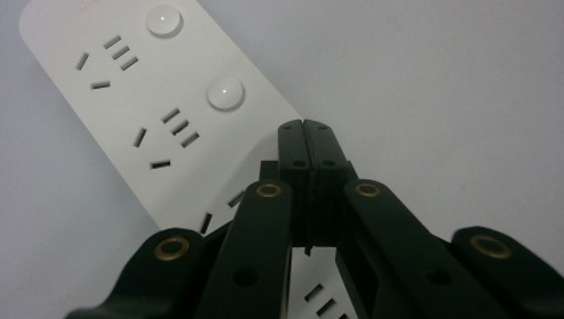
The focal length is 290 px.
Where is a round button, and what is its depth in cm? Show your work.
Pixel: (162, 16)
Edge pixels: (146, 21), (181, 21)
Span in the image = 181 - 146 = 35 px
Actual span ≈ 1.4 cm
Distance = focal length · actual span / span in the image = 290 · 1.4 / 35 = 11.6 cm
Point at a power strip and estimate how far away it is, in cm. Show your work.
Pixel: (181, 109)
Edge pixels: (95, 137), (228, 37)
Span in the image = √((228 - 95)² + (137 - 37)²) = 166 px
Actual span ≈ 6.5 cm
Distance = focal length · actual span / span in the image = 290 · 6.5 / 166 = 11.4 cm
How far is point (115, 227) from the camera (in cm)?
13.1
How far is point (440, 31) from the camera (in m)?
0.153
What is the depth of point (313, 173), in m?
0.081
